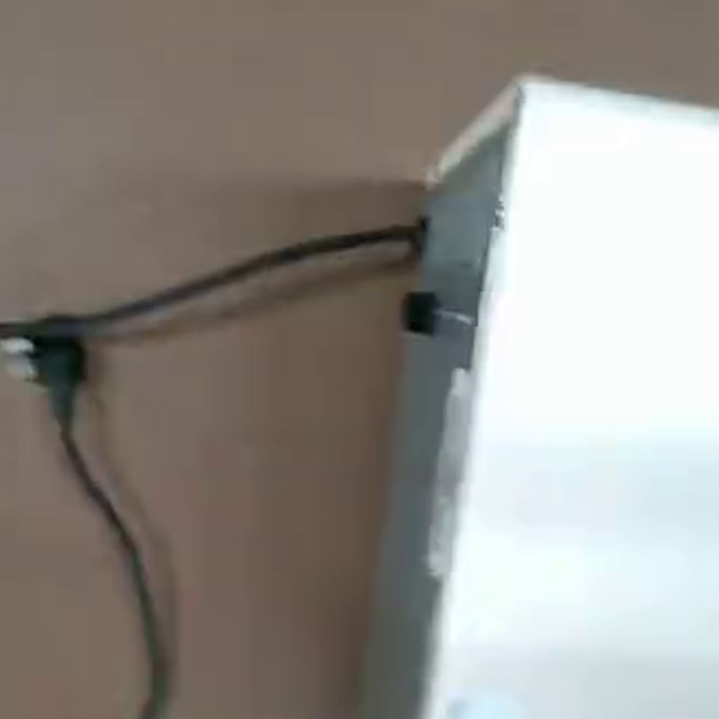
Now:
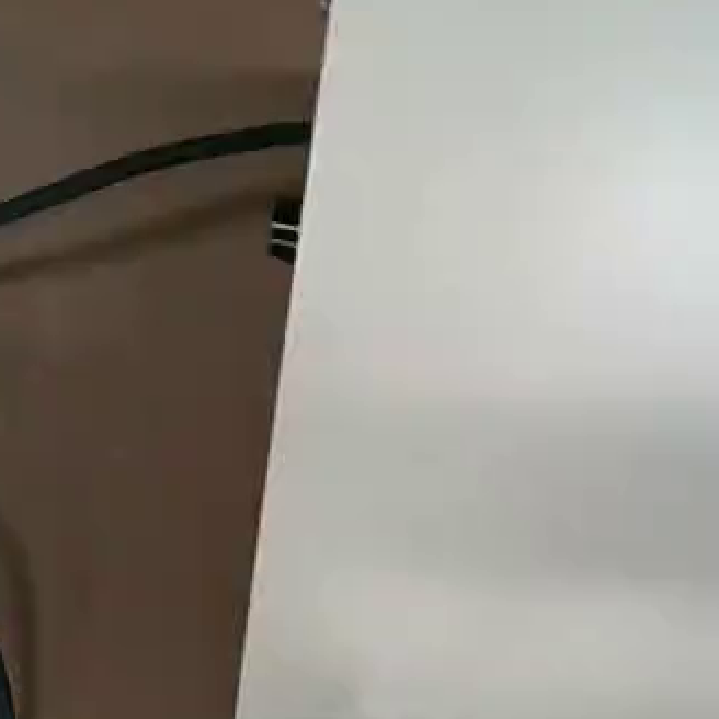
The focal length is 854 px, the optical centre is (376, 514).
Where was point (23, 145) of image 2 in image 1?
[177, 240]
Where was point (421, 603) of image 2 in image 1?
[550, 543]
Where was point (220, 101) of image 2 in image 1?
[324, 206]
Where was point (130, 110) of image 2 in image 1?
[258, 213]
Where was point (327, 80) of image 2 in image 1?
[503, 263]
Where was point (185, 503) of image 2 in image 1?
[296, 503]
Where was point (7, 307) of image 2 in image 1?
[162, 360]
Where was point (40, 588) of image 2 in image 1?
[183, 573]
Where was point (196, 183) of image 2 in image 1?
[304, 264]
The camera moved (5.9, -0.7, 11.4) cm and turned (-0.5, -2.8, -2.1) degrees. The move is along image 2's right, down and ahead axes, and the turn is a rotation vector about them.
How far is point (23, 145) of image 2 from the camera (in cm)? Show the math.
Same point in image 1: (177, 240)
Lens distortion: small
Corrected for the turn = (177, 240) rotated by (0.5, 2.8, 2.1) degrees = (230, 228)
Shift in x = 230 - 23 = 207 px
Pixels from centre = 230 - 376 = -146 px
Depth = (focal length * move right - pixels from centre * move ahead) / shift = (854 * 5.9 - (-146) * 11.4) / 207 = (5038.6 - (-1664.4)) / 207 = 6703 / 207 = 32.4 cm
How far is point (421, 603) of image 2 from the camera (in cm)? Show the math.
Same point in image 1: (550, 543)
Lens distortion: small
Corrected for the turn = (550, 543) rotated by (0.5, 2.8, 2.1) degrees = (593, 543)
Shift in x = 593 - 421 = 172 px
Pixels from centre = 593 - 376 = 217 px
Depth = (focal length * move right - pixels from centre * move ahead) / shift = (854 * 5.9 - 217 * 11.4) / 172 = (5038.6 - 2473.8) / 172 = 2564.8 / 172 = 14.9 cm
